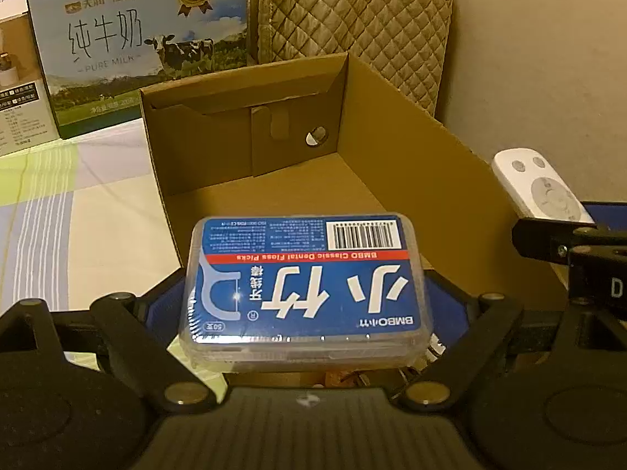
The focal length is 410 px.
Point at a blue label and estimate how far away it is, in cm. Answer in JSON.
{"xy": [278, 279], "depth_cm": 12.9}
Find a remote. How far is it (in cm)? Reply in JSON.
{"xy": [524, 172], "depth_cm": 19.1}
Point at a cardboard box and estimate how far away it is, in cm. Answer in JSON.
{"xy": [125, 25], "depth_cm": 42.9}
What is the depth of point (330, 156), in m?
0.474
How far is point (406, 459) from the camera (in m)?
0.045
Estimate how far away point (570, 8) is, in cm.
55.9
